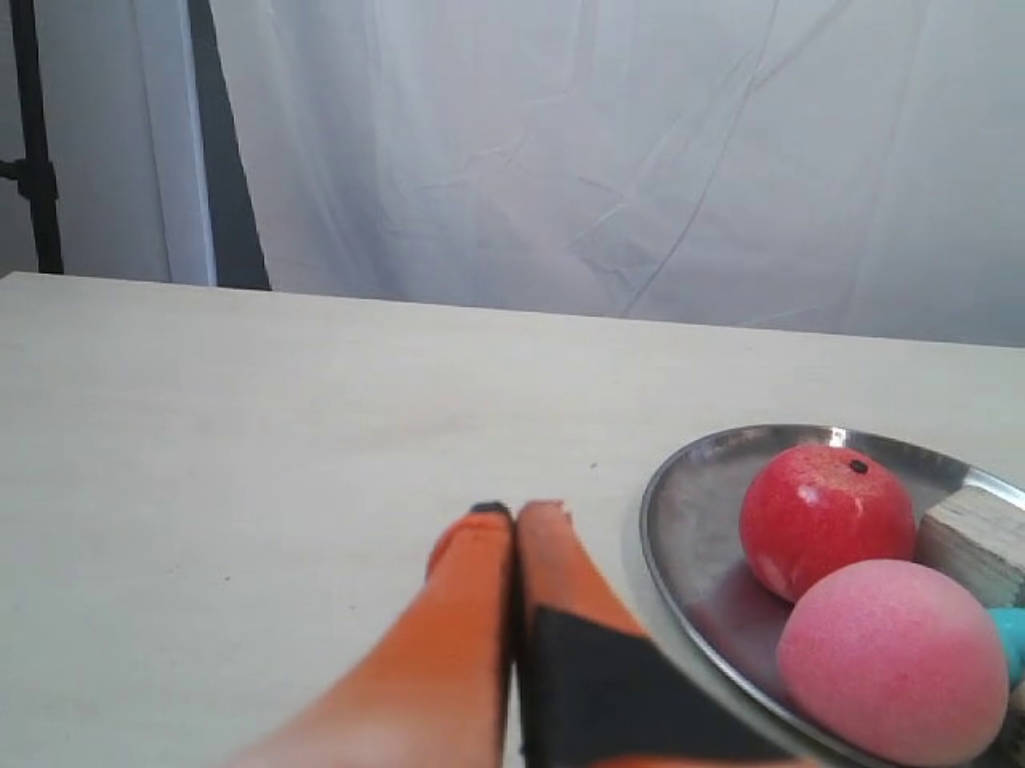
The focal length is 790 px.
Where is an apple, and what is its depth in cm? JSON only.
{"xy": [824, 508], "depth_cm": 37.5}
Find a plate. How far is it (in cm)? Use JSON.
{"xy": [731, 616], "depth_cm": 39.0}
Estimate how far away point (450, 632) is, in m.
0.080
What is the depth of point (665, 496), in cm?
45.8
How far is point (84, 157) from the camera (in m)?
0.891
